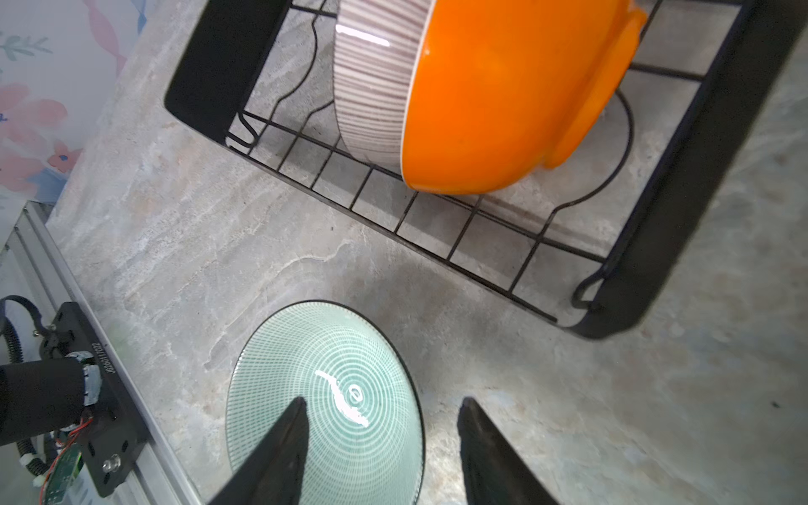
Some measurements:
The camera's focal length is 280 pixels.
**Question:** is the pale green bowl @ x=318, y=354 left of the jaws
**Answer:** Yes

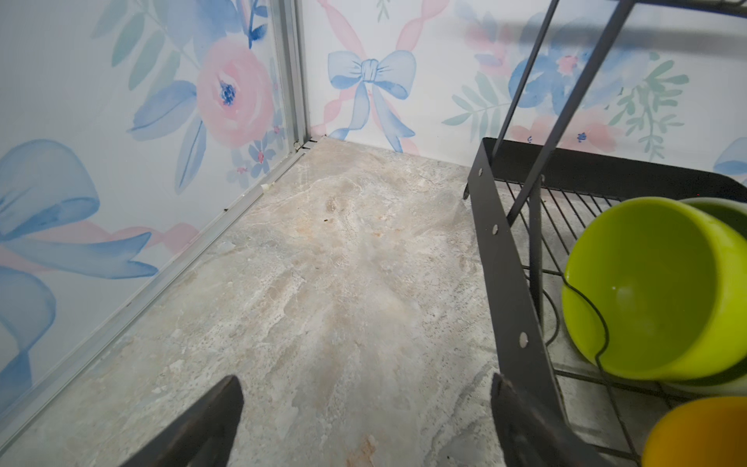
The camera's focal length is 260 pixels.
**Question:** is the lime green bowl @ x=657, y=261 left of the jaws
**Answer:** No

